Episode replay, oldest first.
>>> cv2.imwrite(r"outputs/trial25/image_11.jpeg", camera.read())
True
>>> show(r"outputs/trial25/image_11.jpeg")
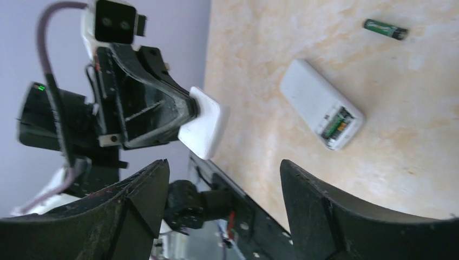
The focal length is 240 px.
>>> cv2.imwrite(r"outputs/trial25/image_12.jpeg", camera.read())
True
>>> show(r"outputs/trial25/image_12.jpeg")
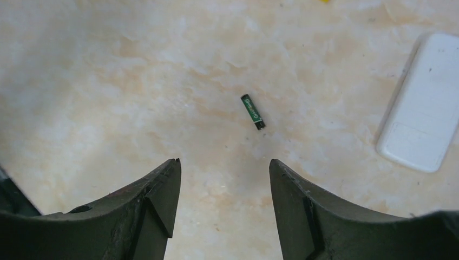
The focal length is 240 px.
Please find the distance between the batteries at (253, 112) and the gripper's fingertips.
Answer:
4.9 inches
